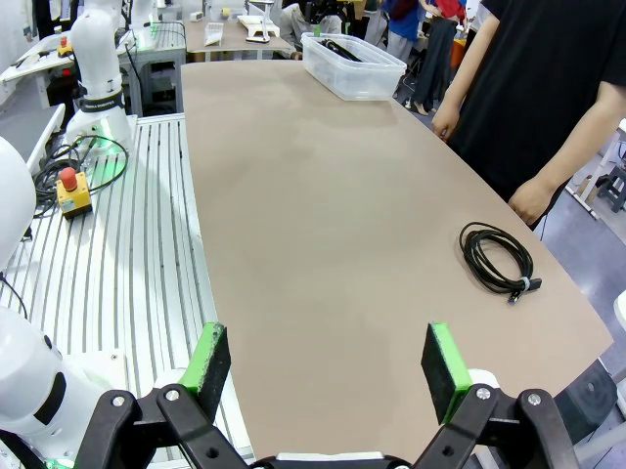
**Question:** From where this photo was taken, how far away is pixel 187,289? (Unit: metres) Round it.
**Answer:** Its depth is about 0.59 metres.

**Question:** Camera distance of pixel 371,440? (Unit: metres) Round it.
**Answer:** It's about 0.32 metres away.

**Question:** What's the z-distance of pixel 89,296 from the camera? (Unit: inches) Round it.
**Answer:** Looks like 21 inches.

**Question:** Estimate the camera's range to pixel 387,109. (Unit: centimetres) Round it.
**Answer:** 90 centimetres from the camera.

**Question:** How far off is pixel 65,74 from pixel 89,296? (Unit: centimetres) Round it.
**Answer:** It comes to 225 centimetres.

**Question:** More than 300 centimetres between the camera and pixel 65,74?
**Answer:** no

